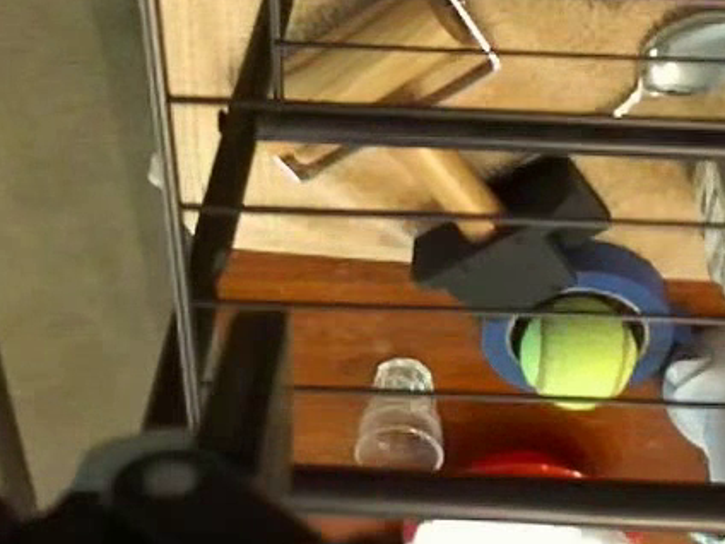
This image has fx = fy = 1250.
The direct distance between the surface at (659, 84) and the surface at (619, 216) works out to 9.2 cm.
The z-distance from the camera to the surface at (559, 0) is 58.2 cm.
The distance of the surface at (255, 127) from the surface at (689, 500) is about 21.7 cm.
Given the surface at (621, 65) and the surface at (255, 127), the farther one from the lens is the surface at (621, 65).
Between the surface at (132, 153) and the surface at (619, 216), the object deeper in the scene is the surface at (132, 153).
The distance between the lens and the surface at (659, 84) is 60.0 cm.
The Euclidean distance from the surface at (559, 0) to the surface at (621, 65) measures 4.8 cm.
The range from the camera to the surface at (689, 500) is 34.2 cm.
